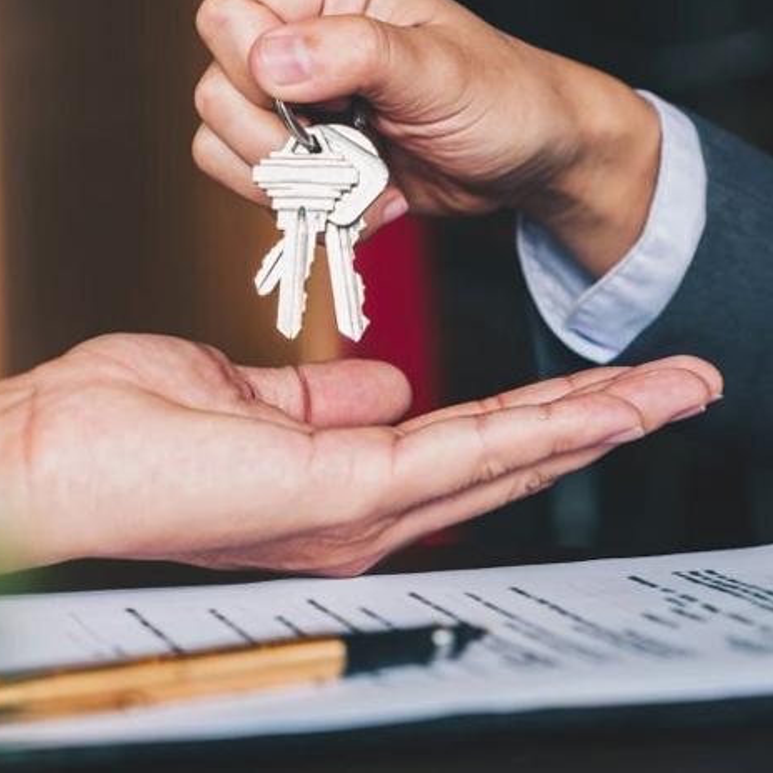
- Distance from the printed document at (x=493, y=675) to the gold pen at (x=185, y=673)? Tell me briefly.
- About 67 millimeters apart.
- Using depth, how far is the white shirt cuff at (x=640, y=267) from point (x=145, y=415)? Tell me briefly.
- ~230 millimeters
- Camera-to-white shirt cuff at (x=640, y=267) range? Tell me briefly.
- Somewhere near 907 millimeters.
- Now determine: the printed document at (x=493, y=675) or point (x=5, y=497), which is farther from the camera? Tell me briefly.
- The farther one is point (x=5, y=497).
